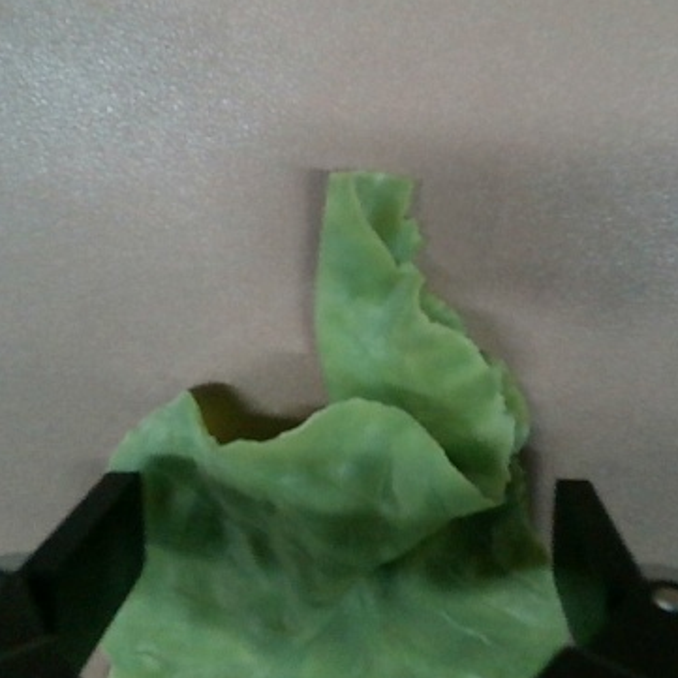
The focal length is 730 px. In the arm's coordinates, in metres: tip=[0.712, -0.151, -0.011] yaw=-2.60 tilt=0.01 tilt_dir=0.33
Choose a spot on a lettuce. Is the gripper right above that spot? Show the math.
Lettuce: at (354, 547)
Going straight down, the gripper lands at: (348, 516)
Error right in the picture ≈ 0.002 m
Error up in the picture ≈ 0.006 m, ignoring height (the point only appears below the landing spot because of the viewpoint)
Picture right, in the arm's axes = (cos(yaw), sin(yaw)) = (cos(-2.60), sin(-2.60)) = (-0.857, -0.516)
Picture up, in the arm's axes = (-sin(yaw), cos(yaw)) = (0.516, -0.857)
Move = error right * picture right + error up * picture up = 0.002 * (-0.857, -0.516) + 0.006 * (0.516, -0.857) = (0.001, -0.006) m
New position = tip + move = (0.712, -0.151) + (0.001, -0.006) = (0.713, -0.157) m
Distance to move = sqrt(0.001^2 + (-0.006)^2) = 0.006 m
Lined up (within 0.02 m)? 0.006 < 0.02, so yes
